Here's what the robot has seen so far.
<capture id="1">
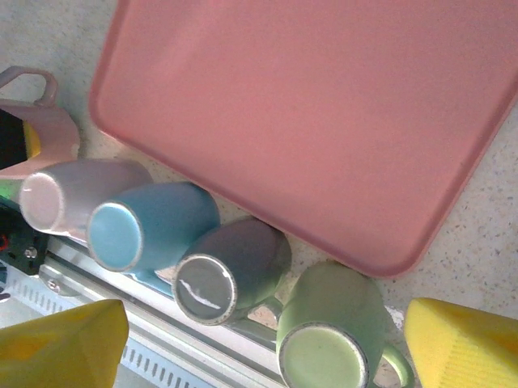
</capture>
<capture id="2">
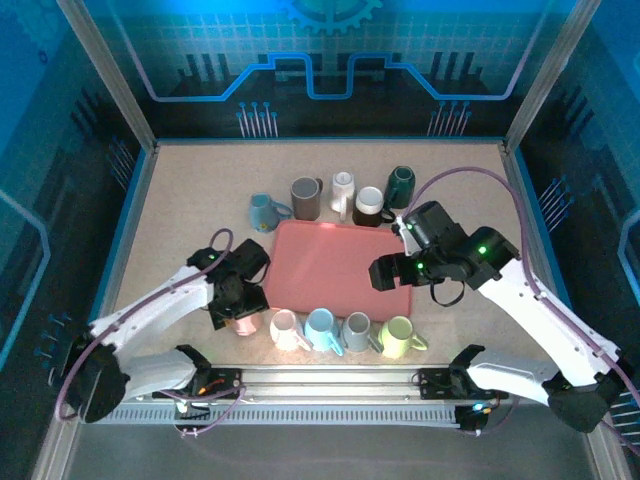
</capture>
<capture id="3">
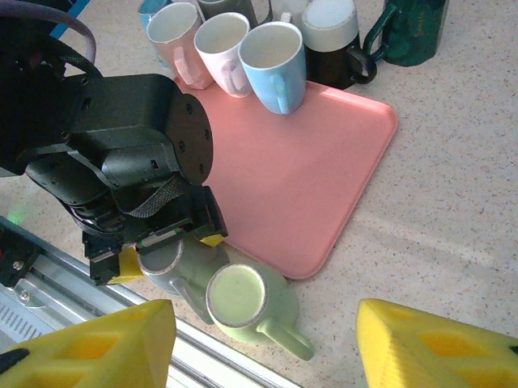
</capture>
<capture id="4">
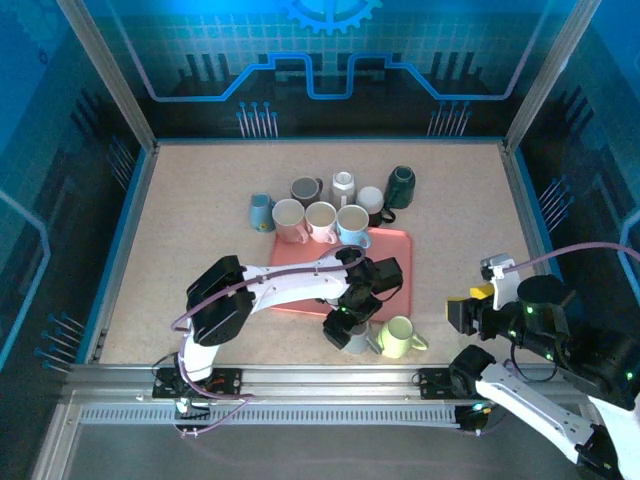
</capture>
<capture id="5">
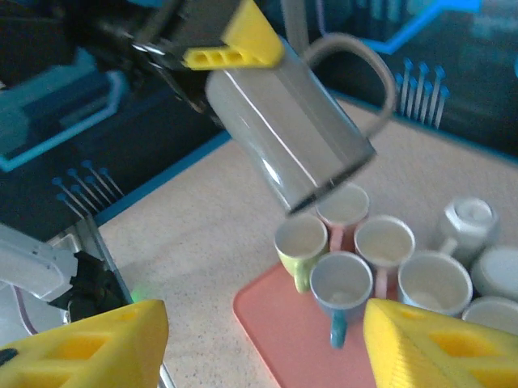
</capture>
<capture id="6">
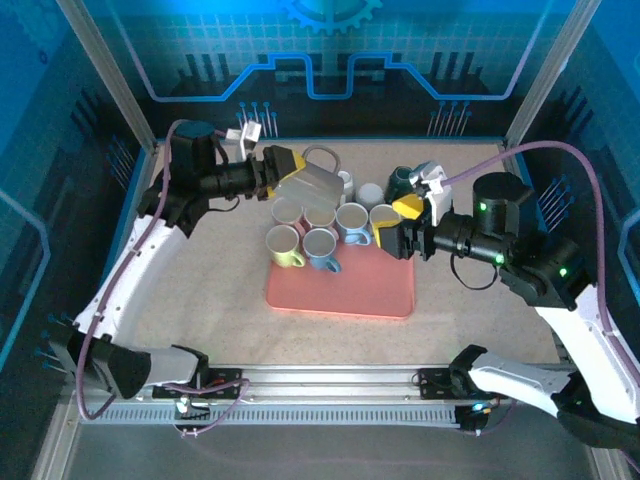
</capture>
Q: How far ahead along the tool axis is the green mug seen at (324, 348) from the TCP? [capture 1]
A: approximately 67 millimetres
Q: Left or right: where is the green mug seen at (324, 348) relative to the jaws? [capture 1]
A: right
